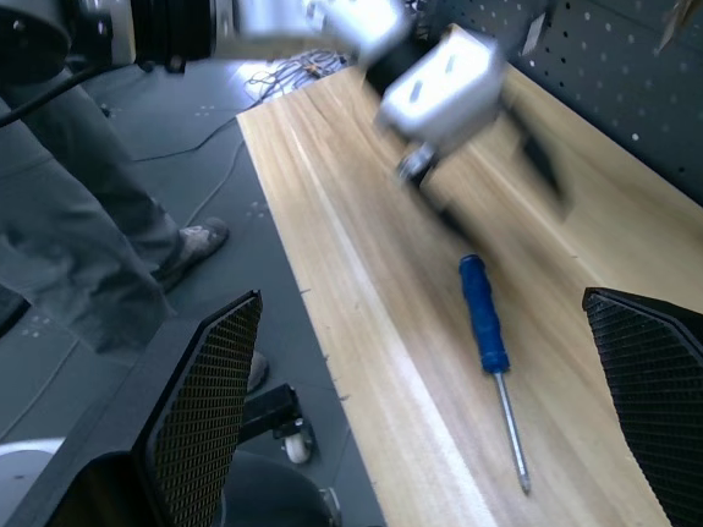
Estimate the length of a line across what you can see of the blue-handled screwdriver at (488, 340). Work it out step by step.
Real size ~ 15.1 cm
Edge pixels: (468, 256), (527, 493)
Size in pixels = sqrt((527 - 468)**2 + (493 - 256)**2) = 244 px
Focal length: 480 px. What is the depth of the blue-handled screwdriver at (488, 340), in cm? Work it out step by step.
Distance = focal length * real size / size in pixels = 480 * 15.1 / 244 = 29.7 cm
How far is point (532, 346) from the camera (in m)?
0.29
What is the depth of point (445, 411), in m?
0.28
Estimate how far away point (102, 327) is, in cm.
93.5
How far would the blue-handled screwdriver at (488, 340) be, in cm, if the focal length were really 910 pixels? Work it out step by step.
Distance = focal length * real size / size in pixels = 910 * 15.1 / 244 = 56.3 cm
